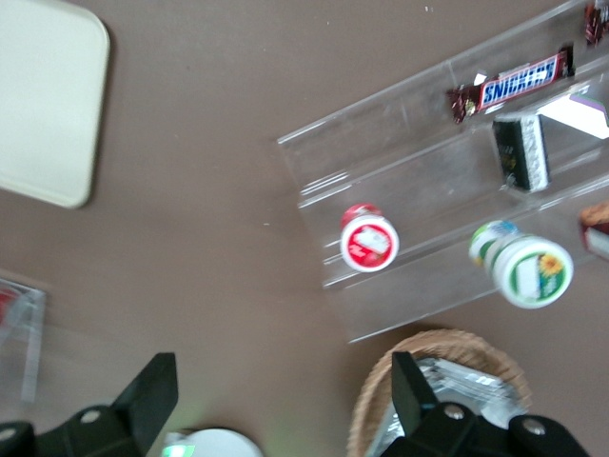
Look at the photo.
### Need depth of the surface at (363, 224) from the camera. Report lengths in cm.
35.0cm

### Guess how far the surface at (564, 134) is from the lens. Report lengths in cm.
47.0cm

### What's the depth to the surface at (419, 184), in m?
0.504m

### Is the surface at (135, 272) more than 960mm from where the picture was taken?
no

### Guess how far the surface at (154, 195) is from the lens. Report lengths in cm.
53.0cm

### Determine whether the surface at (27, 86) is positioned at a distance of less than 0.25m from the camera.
no

